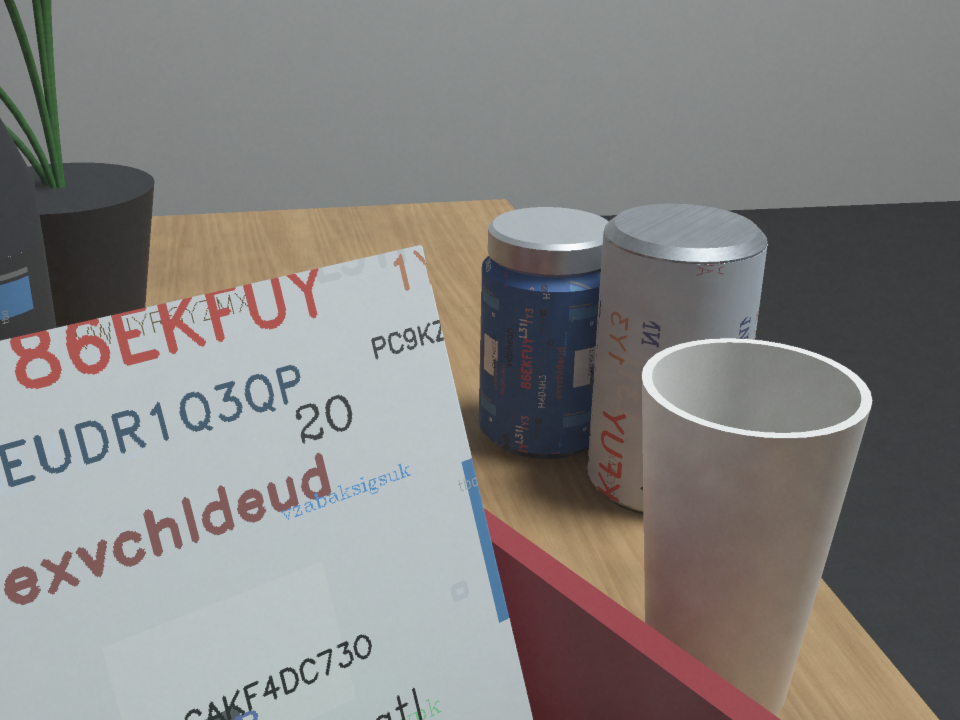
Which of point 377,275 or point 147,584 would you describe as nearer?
point 147,584

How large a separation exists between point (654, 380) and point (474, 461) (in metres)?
0.186

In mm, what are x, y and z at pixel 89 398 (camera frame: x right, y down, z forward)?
(-82, 8, 241)

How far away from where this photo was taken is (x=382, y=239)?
815 mm

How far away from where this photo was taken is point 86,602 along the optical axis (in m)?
0.239

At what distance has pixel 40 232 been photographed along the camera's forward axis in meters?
0.456

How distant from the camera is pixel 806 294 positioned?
2703 mm

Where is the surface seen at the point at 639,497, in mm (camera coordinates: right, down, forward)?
(68, 58, 485)

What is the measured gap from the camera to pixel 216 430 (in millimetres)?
256

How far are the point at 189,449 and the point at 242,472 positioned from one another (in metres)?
0.014

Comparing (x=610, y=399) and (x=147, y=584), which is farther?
(x=610, y=399)

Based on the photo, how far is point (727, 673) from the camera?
0.362 meters

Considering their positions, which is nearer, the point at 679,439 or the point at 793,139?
the point at 679,439

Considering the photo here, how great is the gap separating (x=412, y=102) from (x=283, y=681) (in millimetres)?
2833

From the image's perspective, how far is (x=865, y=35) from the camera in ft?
10.340

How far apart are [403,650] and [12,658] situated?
0.092 meters

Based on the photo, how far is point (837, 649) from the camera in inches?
16.27
